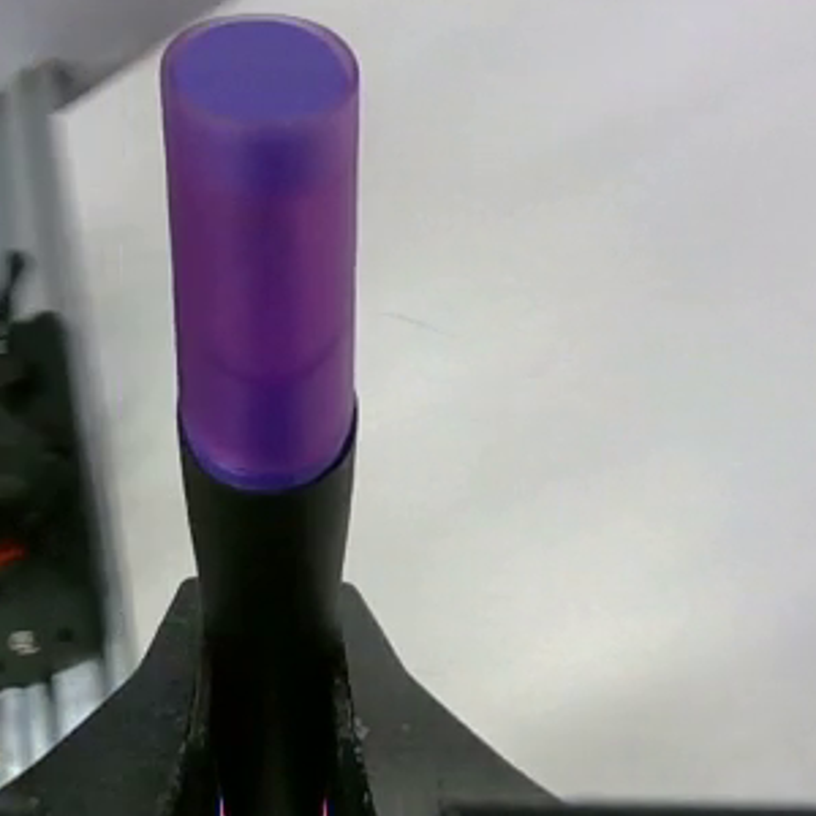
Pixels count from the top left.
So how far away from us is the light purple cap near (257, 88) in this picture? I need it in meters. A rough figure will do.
0.08 m.
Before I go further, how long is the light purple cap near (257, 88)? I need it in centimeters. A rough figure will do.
4 cm.
